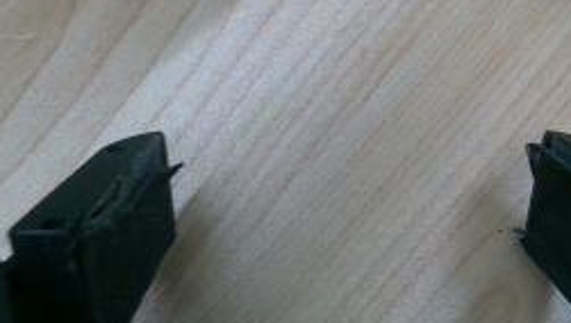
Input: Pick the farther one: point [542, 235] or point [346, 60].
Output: point [346, 60]
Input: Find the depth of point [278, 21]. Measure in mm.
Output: 123 mm
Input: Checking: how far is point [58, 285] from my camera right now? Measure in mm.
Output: 65 mm
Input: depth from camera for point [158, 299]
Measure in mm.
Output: 100 mm
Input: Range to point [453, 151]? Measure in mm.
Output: 108 mm
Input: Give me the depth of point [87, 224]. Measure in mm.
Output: 67 mm
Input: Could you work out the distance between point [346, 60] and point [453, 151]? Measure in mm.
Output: 33 mm
